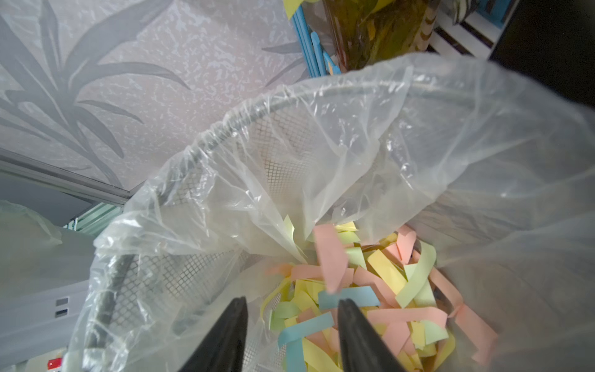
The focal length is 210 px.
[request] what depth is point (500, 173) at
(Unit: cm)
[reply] Approx. 8.3 centimeters
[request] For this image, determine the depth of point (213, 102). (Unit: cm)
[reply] Approx. 44.7 centimeters
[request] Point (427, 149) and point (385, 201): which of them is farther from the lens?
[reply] Point (385, 201)
